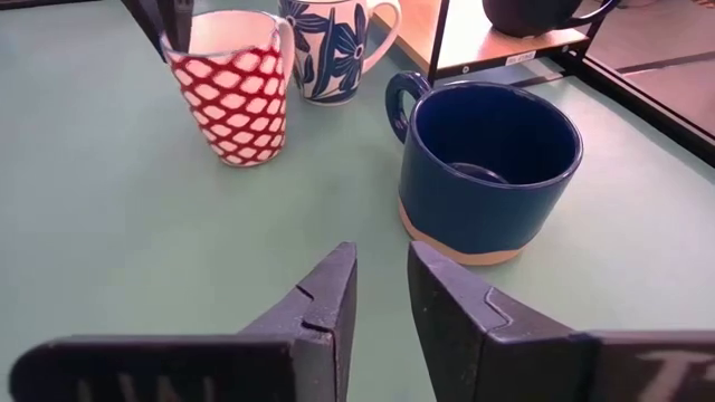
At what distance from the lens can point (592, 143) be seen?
1.137ft

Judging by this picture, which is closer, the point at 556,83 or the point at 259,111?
the point at 259,111

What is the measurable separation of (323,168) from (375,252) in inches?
3.81

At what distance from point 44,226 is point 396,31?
344 mm

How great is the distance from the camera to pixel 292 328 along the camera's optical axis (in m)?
0.059

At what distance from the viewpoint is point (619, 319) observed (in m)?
0.230

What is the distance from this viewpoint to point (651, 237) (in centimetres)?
27.3

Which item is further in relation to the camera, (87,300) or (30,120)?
(30,120)

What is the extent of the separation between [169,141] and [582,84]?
45.2 centimetres

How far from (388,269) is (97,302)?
0.628 ft

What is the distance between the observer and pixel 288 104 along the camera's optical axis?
380 millimetres

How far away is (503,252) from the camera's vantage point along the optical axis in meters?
0.245

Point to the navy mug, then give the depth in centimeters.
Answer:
(486,168), 30.2 centimeters

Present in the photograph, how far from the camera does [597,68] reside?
416 millimetres

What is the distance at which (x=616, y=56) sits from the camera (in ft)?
1.562

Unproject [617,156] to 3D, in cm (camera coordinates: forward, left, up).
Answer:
(33.4, -24.2, 4.2)

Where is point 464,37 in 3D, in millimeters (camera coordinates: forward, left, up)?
(387, -115, 177)

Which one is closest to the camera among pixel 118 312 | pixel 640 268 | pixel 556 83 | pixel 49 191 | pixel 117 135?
pixel 118 312
